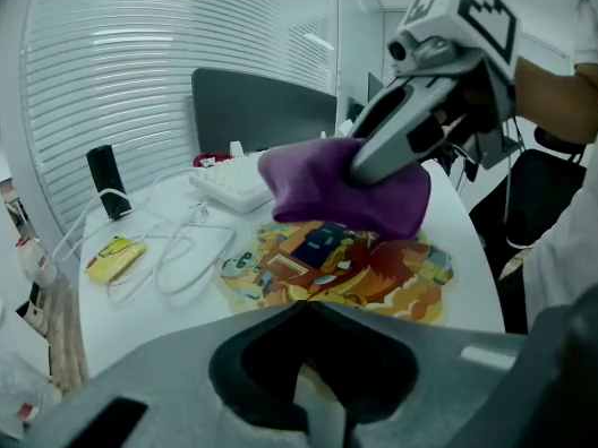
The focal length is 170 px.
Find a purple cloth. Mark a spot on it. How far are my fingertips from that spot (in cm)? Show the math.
Where the fingertips would meet: pixel (319, 298), depth ≈ 11.0 cm
Purple cloth: pixel (334, 191), depth ≈ 11.8 cm
Ahead = object depth - fingertip depth = 11.8 - 11.0 = 0.8 cm
Right of the fingertips ≈ 1.1 cm
Down from the fingertips ≈ -7.4 cm
Total distance = √(ahead² + right² + down²) = √(0.8² + 1.1² + (-7.4)²) = 7.5 cm
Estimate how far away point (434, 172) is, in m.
0.45
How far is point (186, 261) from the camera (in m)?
0.14
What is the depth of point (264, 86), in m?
0.44
